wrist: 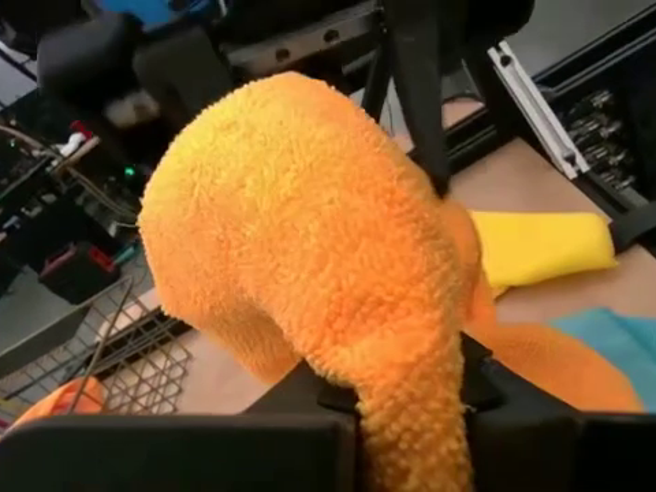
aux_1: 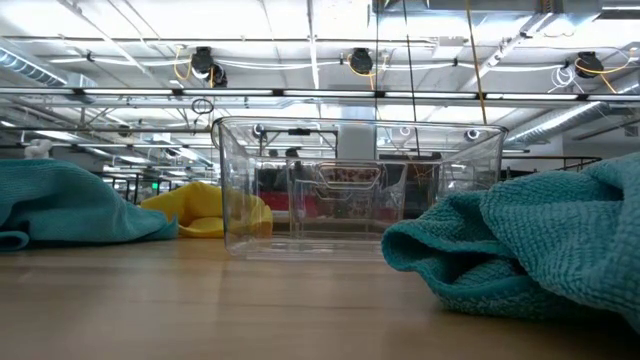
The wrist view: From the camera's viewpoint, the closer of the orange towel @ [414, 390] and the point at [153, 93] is the orange towel @ [414, 390].
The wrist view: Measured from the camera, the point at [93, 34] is 16.0 centimetres away.
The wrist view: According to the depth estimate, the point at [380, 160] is 7.7 centimetres from the camera.
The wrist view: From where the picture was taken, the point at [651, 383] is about 22.1 centimetres away.
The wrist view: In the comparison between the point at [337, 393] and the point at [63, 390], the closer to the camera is the point at [337, 393].
